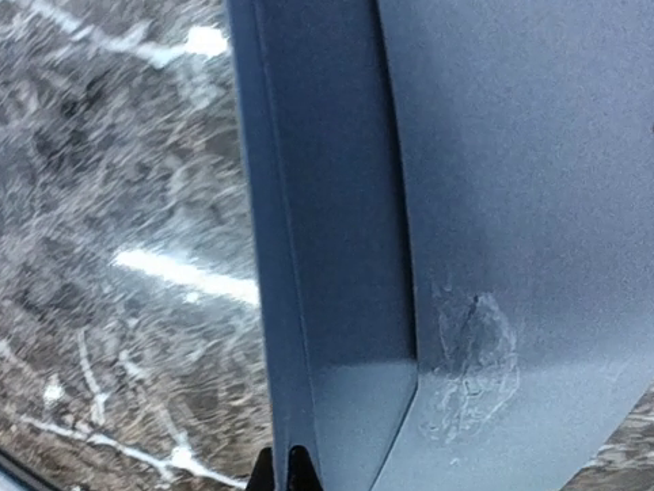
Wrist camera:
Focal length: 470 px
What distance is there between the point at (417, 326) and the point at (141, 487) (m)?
My estimate is 0.224 m.
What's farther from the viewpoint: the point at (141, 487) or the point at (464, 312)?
It would be the point at (141, 487).
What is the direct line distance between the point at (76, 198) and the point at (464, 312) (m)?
I get 0.180 m.
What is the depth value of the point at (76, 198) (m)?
Around 0.200 m.
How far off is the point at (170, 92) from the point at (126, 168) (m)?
It's about 0.041 m.
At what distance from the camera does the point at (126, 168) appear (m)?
It's 0.188 m away.
